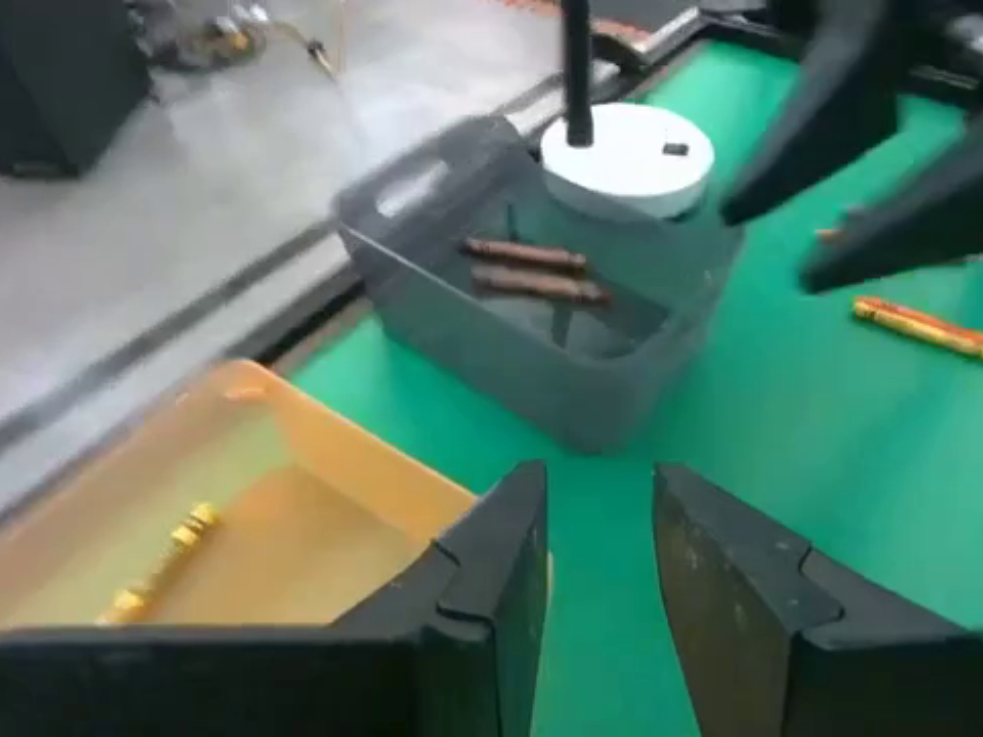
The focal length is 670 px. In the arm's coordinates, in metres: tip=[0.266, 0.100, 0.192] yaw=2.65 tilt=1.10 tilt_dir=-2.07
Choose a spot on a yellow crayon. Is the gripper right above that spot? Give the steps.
Yellow crayon: pixel (130, 604)
Spot straight below the gripper: below the picture
Offset right in the picture ≈ -0.191 m
Offset up in the picture ≈ 0.064 m
Picture right, in the arm's axes = (cos(yaw), sin(yaw)) = (cos(2.65), sin(2.65)) = (-0.882, 0.472)
Picture up, in the arm's axes = (-sin(yaw), cos(yaw)) = (-0.472, -0.882)
Move = offset right * picture right + offset up * picture up = -0.191 * (-0.882, 0.472) + 0.064 * (-0.472, -0.882) = (0.138, -0.147) m
New position = tip + move = (0.266, 0.100) + (0.138, -0.147) = (0.404, -0.047) m
Length of the move = sqrt(0.138^2 + (-0.147)^2) = 0.202 m
Lined up (within 0.02 m)? 0.202 >= 0.02, so no
